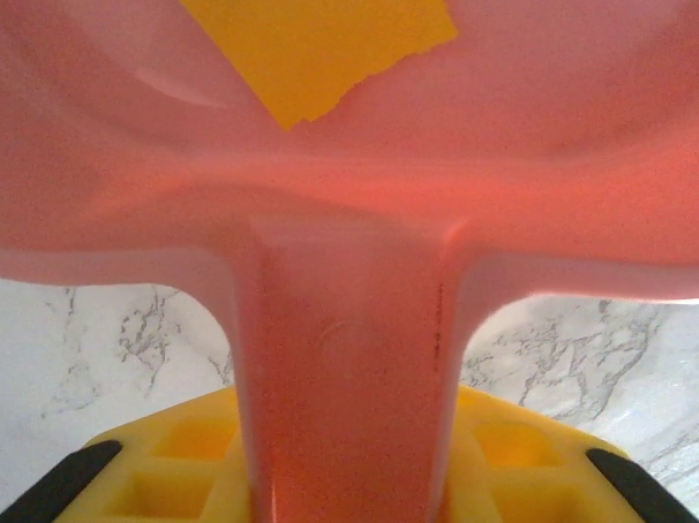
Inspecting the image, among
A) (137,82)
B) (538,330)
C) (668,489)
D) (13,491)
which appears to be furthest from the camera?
(13,491)

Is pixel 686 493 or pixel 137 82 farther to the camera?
pixel 686 493

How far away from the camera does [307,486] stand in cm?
6.7

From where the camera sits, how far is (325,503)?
68mm

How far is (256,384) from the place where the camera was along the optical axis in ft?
0.198

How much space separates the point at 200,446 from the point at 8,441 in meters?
0.135

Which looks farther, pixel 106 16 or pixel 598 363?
pixel 598 363

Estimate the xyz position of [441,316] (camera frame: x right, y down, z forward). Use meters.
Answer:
(0.012, 0.007, 0.058)

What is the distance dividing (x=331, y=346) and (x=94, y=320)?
9.2cm

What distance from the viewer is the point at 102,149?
0.080 meters

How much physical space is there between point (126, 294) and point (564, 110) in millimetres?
108

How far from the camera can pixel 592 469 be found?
0.062 meters

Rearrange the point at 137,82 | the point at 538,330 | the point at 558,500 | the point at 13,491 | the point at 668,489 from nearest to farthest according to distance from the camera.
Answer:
the point at 558,500 < the point at 137,82 < the point at 538,330 < the point at 668,489 < the point at 13,491

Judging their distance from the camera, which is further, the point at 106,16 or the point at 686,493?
the point at 686,493

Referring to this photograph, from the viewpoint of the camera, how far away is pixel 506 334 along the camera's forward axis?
0.117 meters

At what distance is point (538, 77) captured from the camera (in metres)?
0.078

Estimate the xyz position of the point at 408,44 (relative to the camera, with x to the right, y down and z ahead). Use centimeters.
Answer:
(1.0, -3.7, 7.7)

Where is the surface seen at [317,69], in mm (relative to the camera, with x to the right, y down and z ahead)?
(-6, -34, 78)

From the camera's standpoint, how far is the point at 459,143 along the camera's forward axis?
8.2 centimetres

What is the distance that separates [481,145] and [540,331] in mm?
58

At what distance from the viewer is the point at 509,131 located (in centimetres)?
8.1

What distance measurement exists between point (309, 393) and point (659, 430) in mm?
131

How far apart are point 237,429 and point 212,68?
0.206 ft
